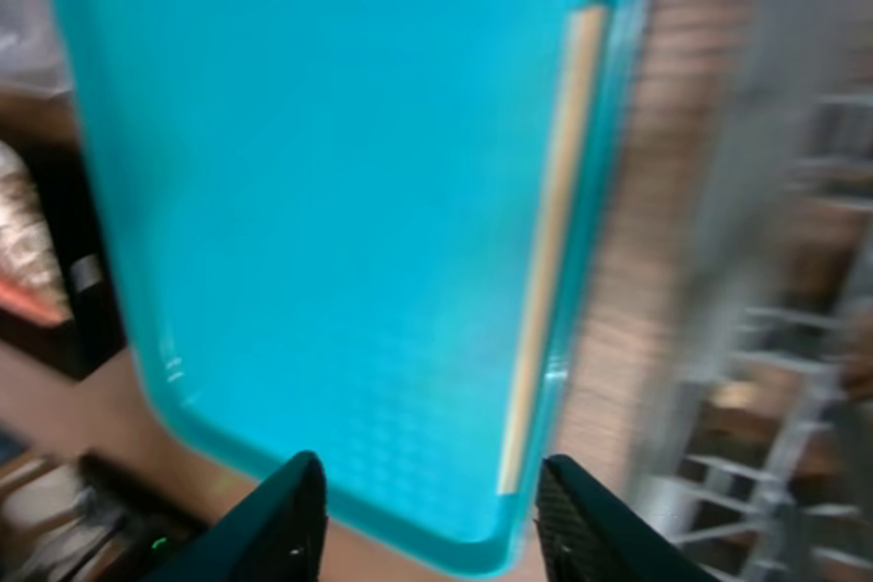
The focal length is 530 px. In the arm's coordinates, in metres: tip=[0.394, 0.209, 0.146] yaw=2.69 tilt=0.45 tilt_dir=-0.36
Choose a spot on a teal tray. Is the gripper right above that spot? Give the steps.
Teal tray: pixel (317, 131)
Going straight down, the gripper lands at: (591, 226)
Gap right in the image ≈ -0.135 m
Gap up in the image ≈ 0.027 m
Image right, in the arm's axes = (cos(yaw), sin(yaw)) = (cos(2.69), sin(2.69)) = (-0.900, 0.436)
Image up, in the arm's axes = (-sin(yaw), cos(yaw)) = (-0.436, -0.900)
Move = gap right × image right + gap up × image up = -0.135 × (-0.900, 0.436) + 0.027 × (-0.436, -0.900) = (0.110, -0.083) m
New position = tip + move = (0.394, 0.209) + (0.110, -0.083) = (0.504, 0.126) m
Length of the move = √(0.110² + (-0.083)²) = 0.138 m
Lined up (within 0.02 m)? 0.138 ≥ 0.02, so no
